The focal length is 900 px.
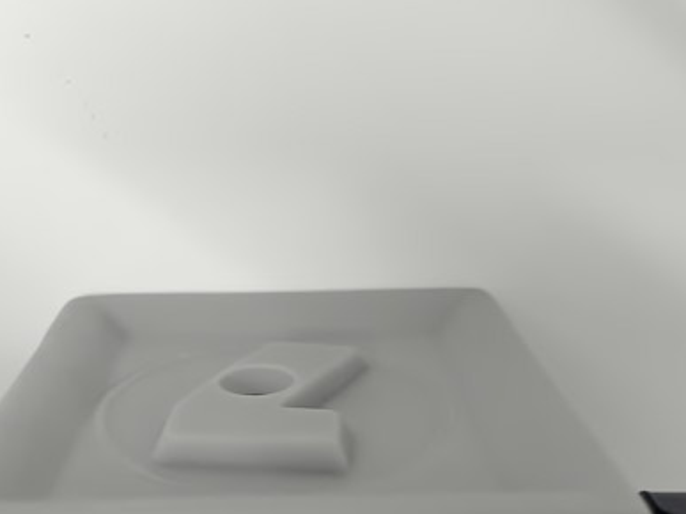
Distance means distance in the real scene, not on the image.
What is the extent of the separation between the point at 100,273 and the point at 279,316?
0.024 meters

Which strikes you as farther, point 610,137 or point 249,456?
point 610,137

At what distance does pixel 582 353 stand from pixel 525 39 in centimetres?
4.2

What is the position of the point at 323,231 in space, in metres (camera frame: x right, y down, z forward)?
(-0.002, -0.003, 0.114)

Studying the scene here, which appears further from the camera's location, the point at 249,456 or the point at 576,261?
the point at 576,261

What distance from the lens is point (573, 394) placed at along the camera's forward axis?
12.3 centimetres

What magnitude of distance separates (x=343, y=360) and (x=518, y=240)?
3.3 centimetres

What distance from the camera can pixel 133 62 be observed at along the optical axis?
0.107 meters

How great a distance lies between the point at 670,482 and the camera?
0.127 metres

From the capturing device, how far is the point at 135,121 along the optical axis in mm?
109

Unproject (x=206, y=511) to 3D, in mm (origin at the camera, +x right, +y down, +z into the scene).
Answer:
(-11, 20, 69)

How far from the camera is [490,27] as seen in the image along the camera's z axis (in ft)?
0.358

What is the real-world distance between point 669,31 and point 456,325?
0.043 meters

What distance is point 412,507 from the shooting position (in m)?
0.070

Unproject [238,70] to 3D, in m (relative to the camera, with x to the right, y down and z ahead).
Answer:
(-0.013, -0.023, 0.108)

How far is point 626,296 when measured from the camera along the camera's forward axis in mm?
119

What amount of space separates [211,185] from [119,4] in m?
0.024

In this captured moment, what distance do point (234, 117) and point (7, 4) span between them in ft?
0.096

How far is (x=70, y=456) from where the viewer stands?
79mm

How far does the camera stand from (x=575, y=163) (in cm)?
11.4
